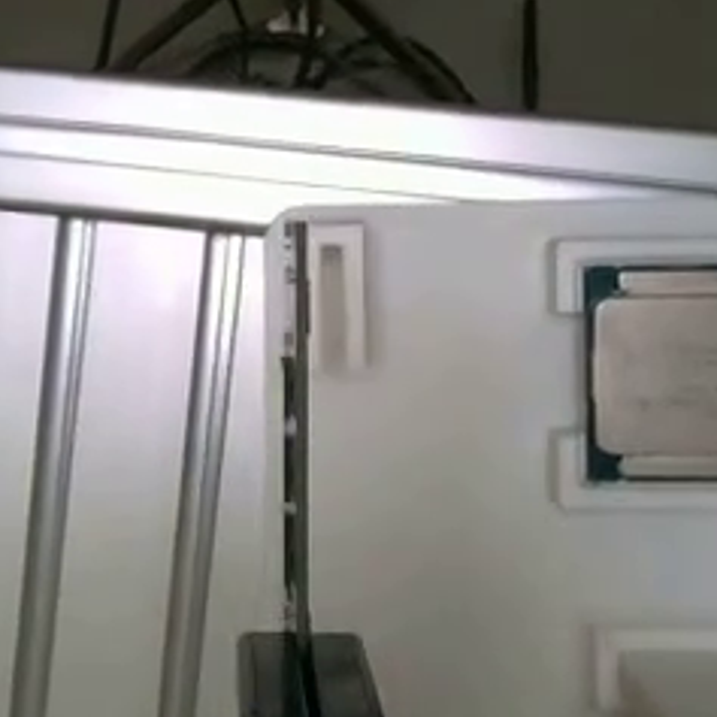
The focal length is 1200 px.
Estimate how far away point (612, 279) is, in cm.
28.8
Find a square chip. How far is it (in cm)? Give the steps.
Position in the image: (679, 334)
Endpoints: (680, 264), (680, 479)
Span in the image = 479 − 264 = 215 px
Physical span ≈ 5.2 cm
Depth = focal length × physical span / span in the image = 1200 × 5.2 / 215 = 29.0 cm
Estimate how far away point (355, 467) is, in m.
0.302
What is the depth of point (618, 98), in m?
1.131
